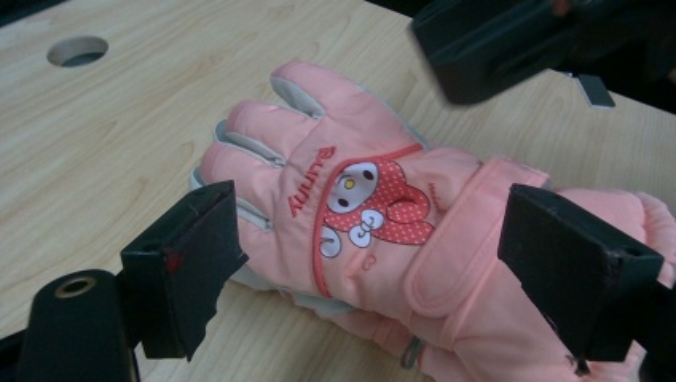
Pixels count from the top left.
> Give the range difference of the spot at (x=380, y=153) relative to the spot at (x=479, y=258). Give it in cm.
The range offset of the spot at (x=380, y=153) beyond the spot at (x=479, y=258) is 3.0 centimeters.
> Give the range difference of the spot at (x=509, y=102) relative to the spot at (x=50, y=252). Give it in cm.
The range offset of the spot at (x=509, y=102) beyond the spot at (x=50, y=252) is 10.5 centimeters.
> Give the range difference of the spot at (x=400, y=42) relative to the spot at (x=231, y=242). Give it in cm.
The range offset of the spot at (x=400, y=42) beyond the spot at (x=231, y=242) is 26.3 centimeters.
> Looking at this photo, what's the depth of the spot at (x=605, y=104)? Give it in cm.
In camera coordinates, the spot at (x=605, y=104) has a depth of 31.3 centimeters.
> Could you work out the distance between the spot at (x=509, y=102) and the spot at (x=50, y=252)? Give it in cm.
Measured in 3D, the distance from the spot at (x=509, y=102) to the spot at (x=50, y=252) is 35.9 centimeters.
